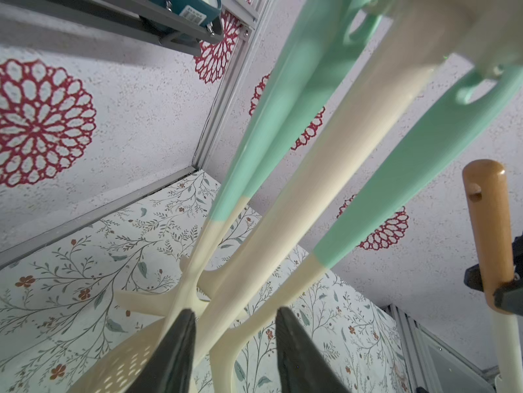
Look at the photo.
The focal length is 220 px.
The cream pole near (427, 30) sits 11.0 cm from the gripper's fingertips.
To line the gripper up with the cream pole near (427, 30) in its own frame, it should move 4.9 cm right and 9.8 cm up.
